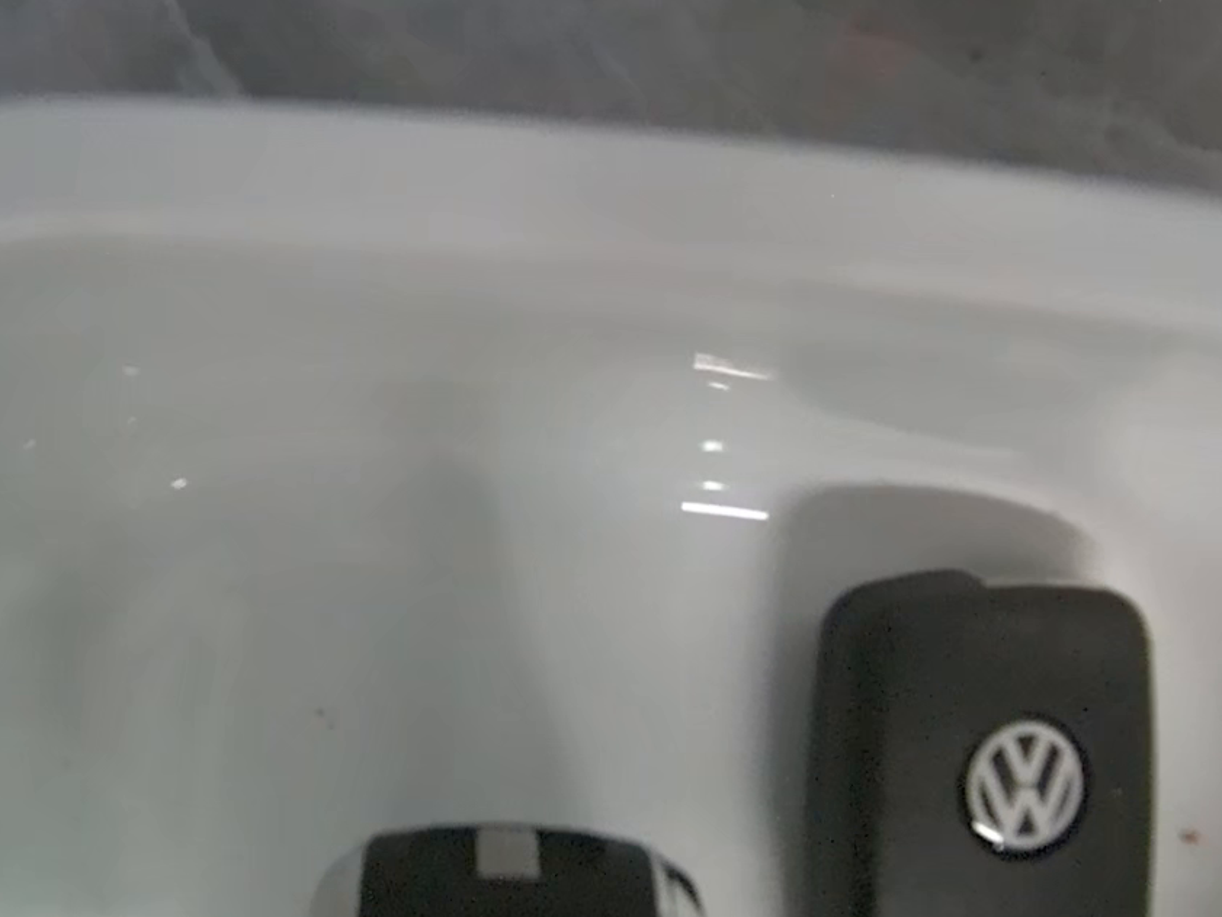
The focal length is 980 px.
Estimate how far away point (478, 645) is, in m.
0.113
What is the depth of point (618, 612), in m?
0.112
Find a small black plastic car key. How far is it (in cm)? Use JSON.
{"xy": [987, 715], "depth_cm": 10.0}
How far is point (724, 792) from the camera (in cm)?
11.6
